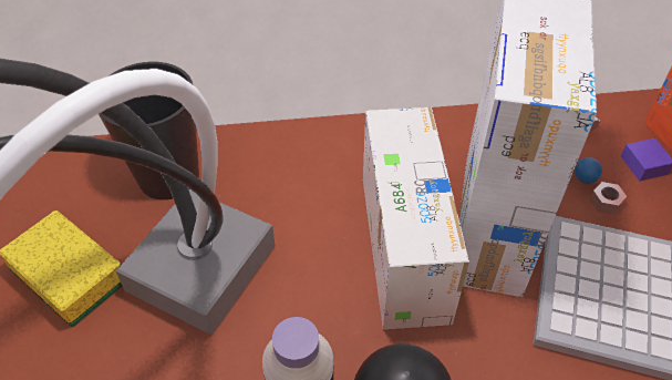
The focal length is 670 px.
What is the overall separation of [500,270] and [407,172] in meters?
0.111

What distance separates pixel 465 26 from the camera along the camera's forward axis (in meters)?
1.798

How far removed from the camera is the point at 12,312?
55.4 cm

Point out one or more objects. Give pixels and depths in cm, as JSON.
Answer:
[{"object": "box", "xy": [527, 125], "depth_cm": 41.8}, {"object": "block", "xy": [647, 160], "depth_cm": 63.8}, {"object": "nut", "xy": [610, 193], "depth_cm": 62.8}]

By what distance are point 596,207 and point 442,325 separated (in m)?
0.198

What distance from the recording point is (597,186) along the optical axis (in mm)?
641

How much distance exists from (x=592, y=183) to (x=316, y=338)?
355 mm

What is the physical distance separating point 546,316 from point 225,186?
31.4 cm

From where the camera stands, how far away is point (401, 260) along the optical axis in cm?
47.4

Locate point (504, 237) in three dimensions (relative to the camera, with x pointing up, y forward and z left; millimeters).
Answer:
(-36, 507, -128)

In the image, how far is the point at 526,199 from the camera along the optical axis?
1.541 feet

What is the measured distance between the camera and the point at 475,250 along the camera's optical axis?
20.75 inches

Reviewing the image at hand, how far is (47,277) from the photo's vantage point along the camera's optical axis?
1.779 ft

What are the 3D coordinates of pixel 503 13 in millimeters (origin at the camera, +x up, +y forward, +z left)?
(123, 465, -117)

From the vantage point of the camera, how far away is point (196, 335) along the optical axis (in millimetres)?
541
